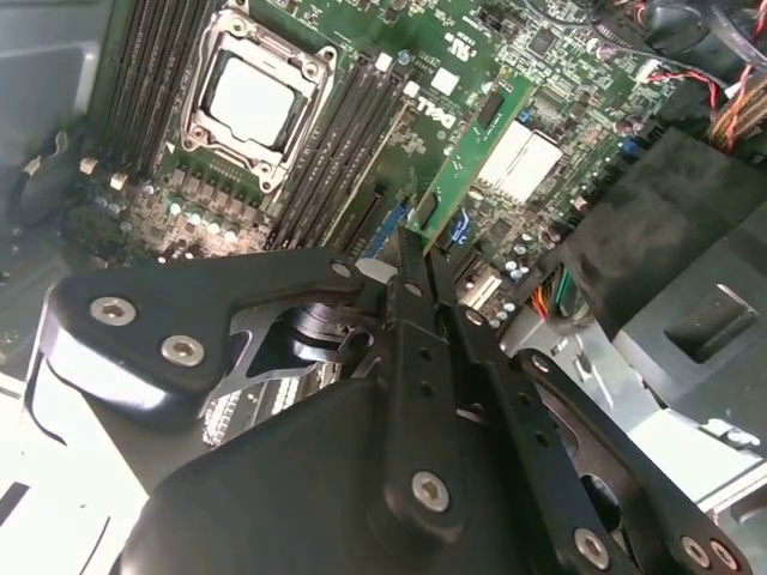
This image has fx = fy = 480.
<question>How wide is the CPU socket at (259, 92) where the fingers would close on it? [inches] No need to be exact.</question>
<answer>Just about 3 in.</answer>
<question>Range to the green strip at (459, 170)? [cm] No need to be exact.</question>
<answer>Roughly 17 cm from the viewpoint.</answer>
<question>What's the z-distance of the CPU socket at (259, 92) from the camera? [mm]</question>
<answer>The depth is 284 mm.</answer>
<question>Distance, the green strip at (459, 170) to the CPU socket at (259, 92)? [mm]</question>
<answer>About 169 mm.</answer>
